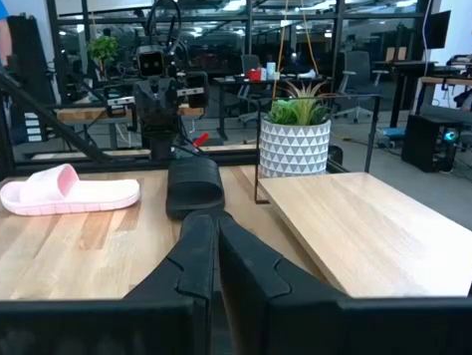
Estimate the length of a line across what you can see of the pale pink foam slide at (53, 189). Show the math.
Actual size ≈ 24.0 cm
Edges: (0, 193), (138, 184)
Apparent size = √((138 − 0)² + (193 − 184)²) = 138 px
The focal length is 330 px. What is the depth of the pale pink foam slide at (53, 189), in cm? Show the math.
Distance = focal length × actual size / apparent size = 330 × 24.0 / 138 = 57.4 cm
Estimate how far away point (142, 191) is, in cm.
63.8
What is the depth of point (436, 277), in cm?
30.3
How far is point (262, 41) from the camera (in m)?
4.724
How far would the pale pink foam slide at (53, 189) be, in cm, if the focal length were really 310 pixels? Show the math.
Distance = focal length × actual size / apparent size = 310 × 24.0 / 138 = 53.9 cm
